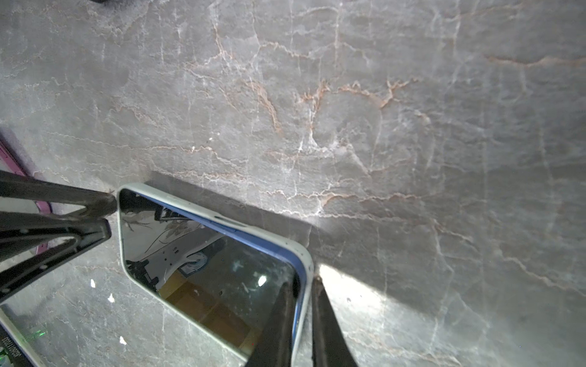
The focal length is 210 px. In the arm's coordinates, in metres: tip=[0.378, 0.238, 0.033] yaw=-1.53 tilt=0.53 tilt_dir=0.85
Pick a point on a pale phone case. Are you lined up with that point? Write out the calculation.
Pale phone case: at (222, 219)
Spot straight below the gripper: (301, 288)
Gap right in the image: about -0.055 m
Gap up in the image: about 0.023 m
Image right, in the arm's axes = (cos(yaw), sin(yaw)) = (cos(-1.53), sin(-1.53)) = (0.041, -0.999)
Image up, in the arm's axes = (-sin(yaw), cos(yaw)) = (0.999, 0.041)
Move = gap right * image right + gap up * image up = -0.055 * (0.041, -0.999) + 0.023 * (0.999, 0.041) = (0.021, 0.056) m
Goal = tip + move = (0.378, 0.238) + (0.021, 0.056) = (0.399, 0.294) m
Distance to move = sqrt(0.021^2 + 0.056^2) = 0.060 m
Lined up (within 0.02 m)? 0.060 >= 0.02, so no
